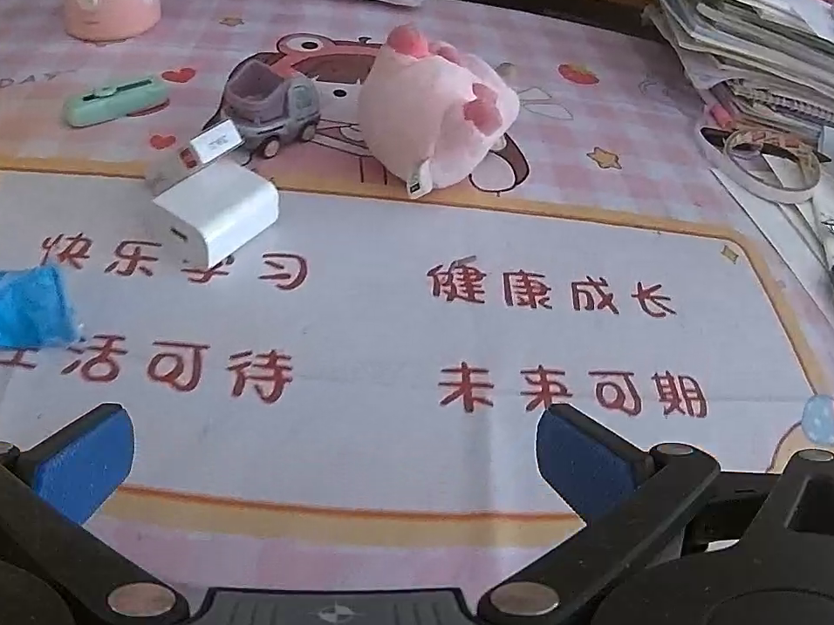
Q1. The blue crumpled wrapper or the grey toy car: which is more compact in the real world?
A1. the blue crumpled wrapper

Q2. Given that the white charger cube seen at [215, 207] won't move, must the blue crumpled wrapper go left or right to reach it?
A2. right

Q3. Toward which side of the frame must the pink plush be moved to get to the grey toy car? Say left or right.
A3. left

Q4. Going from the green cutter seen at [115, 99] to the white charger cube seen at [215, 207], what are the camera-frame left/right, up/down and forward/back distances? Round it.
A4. 9 centimetres right; 8 centimetres down; 9 centimetres back

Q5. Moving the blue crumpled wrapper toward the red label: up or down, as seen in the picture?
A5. up

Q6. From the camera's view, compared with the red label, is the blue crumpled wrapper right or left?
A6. left

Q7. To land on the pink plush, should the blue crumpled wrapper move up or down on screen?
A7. up

